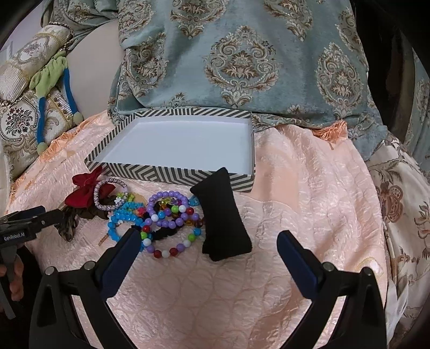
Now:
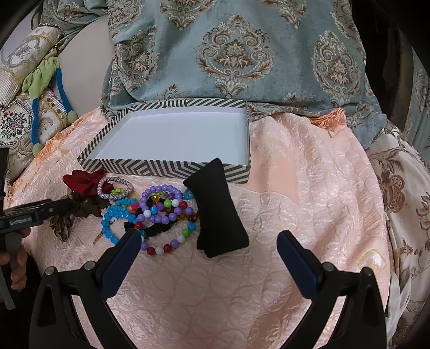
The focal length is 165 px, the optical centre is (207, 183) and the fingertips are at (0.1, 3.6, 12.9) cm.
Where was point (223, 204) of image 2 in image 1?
[228, 211]
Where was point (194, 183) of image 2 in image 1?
[201, 190]
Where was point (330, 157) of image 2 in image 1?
[331, 169]
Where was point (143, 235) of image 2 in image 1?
[149, 238]
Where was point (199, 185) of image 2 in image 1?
[206, 192]
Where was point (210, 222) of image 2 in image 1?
[215, 228]
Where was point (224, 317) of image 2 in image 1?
[226, 318]
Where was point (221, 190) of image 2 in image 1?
[227, 198]
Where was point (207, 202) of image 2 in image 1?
[213, 209]
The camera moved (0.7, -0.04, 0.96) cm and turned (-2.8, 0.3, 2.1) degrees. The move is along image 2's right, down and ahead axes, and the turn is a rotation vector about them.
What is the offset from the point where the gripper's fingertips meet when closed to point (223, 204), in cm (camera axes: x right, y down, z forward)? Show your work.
In image 1: (228, 211)
Lens distortion: small
Corrected for the turn = (228, 211) rotated by (2.8, -0.3, -2.1) degrees = (228, 202)
Parallax in x = 228 - 223 = 5 px, too small to triangulate
Depth ~ 16.3 cm
Right of the camera = (x - centre x) * depth / focal length = (223 - 207) * 16.3 / 165 = 1.6 cm
Down from the camera = (y - centre y) * depth / focal length = (204 - 183) * 16.3 / 165 = 2.1 cm
From the fingertips = (right, down, depth) - fingertips = (1.6, 2.1, 16.3) - (0.1, 3.6, 12.9) = (1.5, -1.5, 3.4) cm
Would closing now pinch that exact spot? no
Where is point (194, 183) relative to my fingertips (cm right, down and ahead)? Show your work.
In image 1: (201, 190)
Lens distortion: small
Corrected for the turn = (201, 190) rotated by (2.8, -0.3, -2.1) degrees = (200, 182)
Parallax in x = 200 - 194 = 6 px, too small to triangulate
Depth ~ 18.5 cm
Right of the camera = (x - centre x) * depth / focal length = (194 - 207) * 18.5 / 165 = -1.5 cm
Down from the camera = (y - centre y) * depth / focal length = (183 - 183) * 18.5 / 165 = 0.0 cm
From the fingertips = (right, down, depth) - fingertips = (-1.5, 0.0, 18.5) - (0.1, 3.6, 12.9) = (-1.6, -3.6, 5.6) cm
Would closing now pinch that exact spot? no
